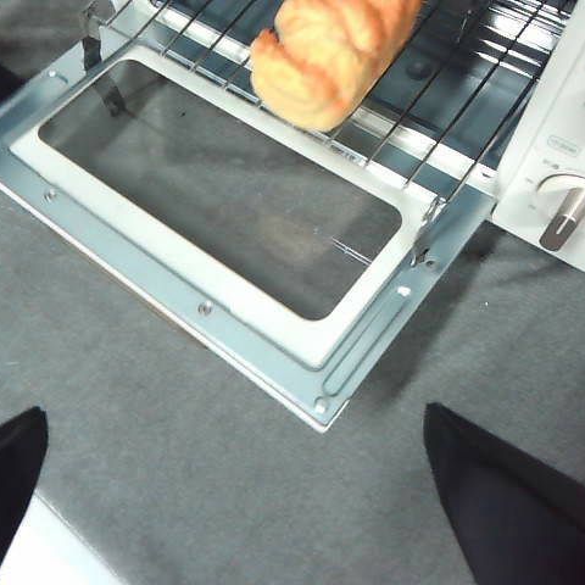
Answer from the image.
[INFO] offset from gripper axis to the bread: 1 inch right; 3 inches up
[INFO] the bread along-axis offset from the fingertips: 7 inches
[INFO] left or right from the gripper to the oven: right
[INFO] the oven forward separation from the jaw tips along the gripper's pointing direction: 10 inches
